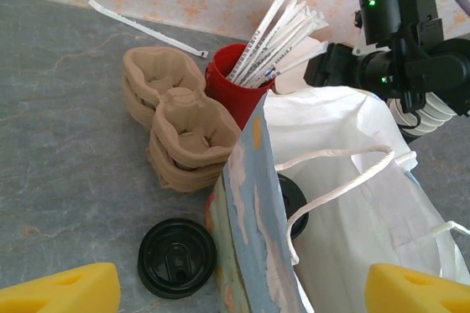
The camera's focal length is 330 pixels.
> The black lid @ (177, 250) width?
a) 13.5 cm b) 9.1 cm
b
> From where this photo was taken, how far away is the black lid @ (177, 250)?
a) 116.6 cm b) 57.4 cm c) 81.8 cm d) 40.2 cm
d
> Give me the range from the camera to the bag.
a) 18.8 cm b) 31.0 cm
b
